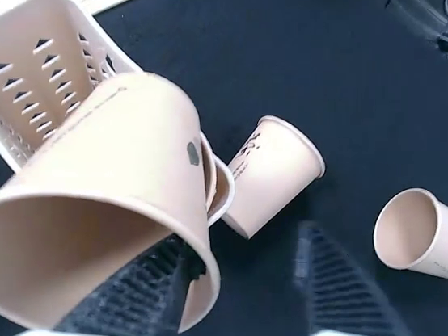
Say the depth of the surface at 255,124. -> 36.5cm
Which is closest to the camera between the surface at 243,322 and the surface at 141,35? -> The surface at 243,322
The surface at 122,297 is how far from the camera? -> 9.4cm
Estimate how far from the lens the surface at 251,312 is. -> 31.8cm
